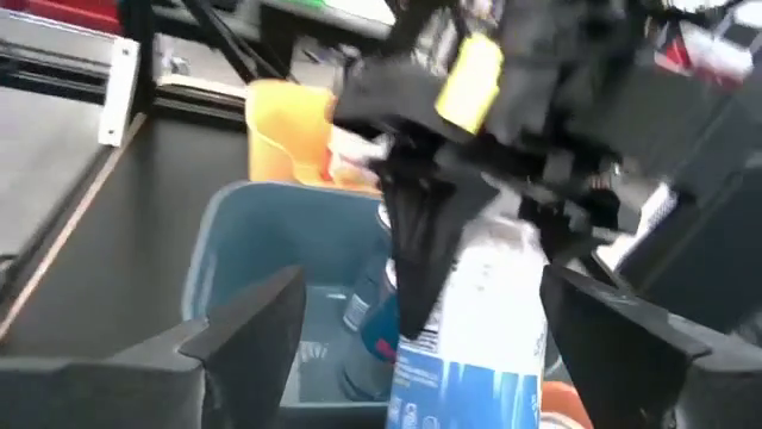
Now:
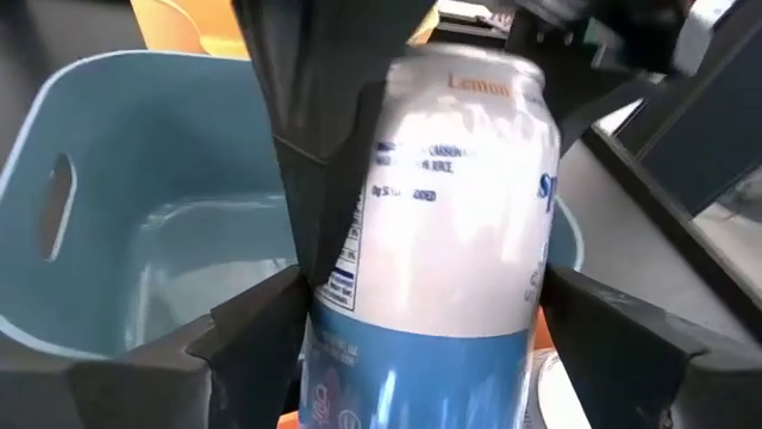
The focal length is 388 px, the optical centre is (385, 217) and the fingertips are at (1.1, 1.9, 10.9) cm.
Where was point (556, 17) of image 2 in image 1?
[545, 200]
